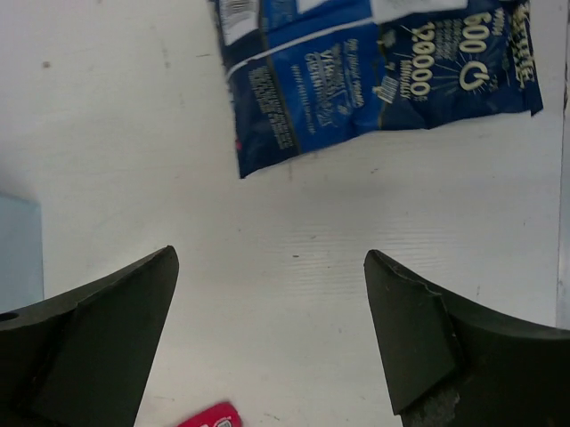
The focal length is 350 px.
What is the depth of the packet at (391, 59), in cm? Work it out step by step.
Physical span ≈ 17.1 cm
Endpoints: (229, 88), (530, 36)
Span in the image = √((530 - 229)² + (88 - 36)²) = 305 px
Depth = focal length · physical span / span in the image = 350 · 17.1 / 305 = 19.6 cm
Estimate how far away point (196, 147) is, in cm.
28.4
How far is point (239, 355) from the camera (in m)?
0.320
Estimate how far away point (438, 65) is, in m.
0.202
